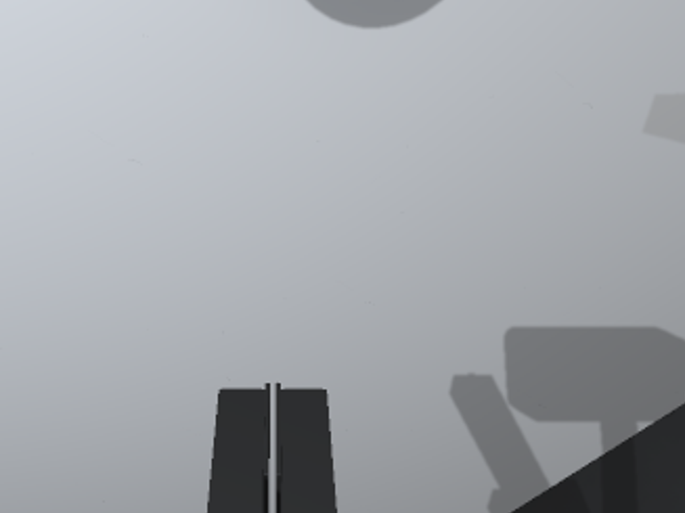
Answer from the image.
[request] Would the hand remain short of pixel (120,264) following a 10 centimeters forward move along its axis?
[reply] Yes
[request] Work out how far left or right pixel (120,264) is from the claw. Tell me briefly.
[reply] Probably 9.1 centimeters to the left.
